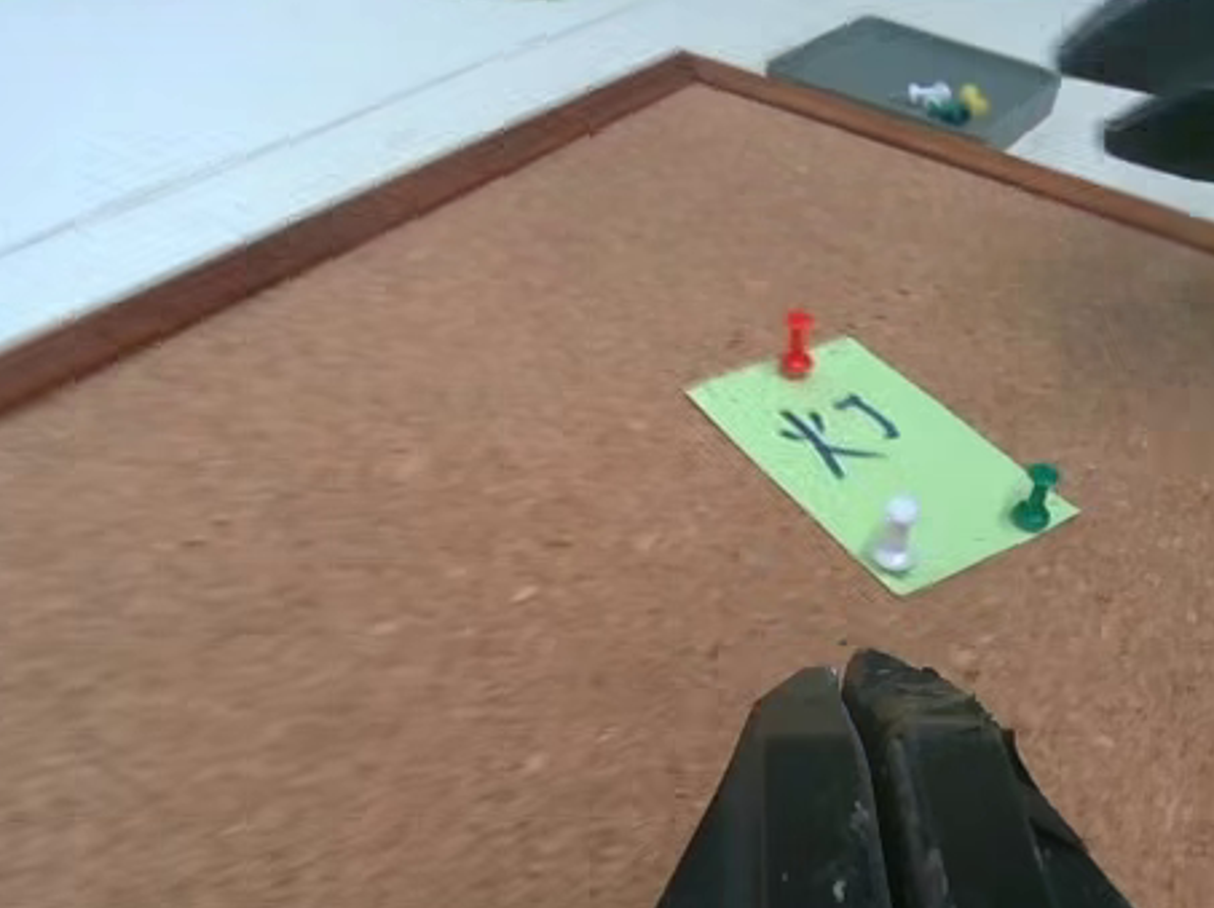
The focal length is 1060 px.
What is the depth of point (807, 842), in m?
0.067
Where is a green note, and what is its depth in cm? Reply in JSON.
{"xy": [848, 435], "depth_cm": 22.8}
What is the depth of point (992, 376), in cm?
25.2
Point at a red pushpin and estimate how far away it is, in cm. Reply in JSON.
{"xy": [799, 322], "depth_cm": 23.5}
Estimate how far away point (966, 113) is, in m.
0.382
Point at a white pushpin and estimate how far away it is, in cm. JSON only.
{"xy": [896, 555], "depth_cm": 19.7}
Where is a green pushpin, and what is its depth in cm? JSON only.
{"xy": [1033, 515], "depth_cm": 21.0}
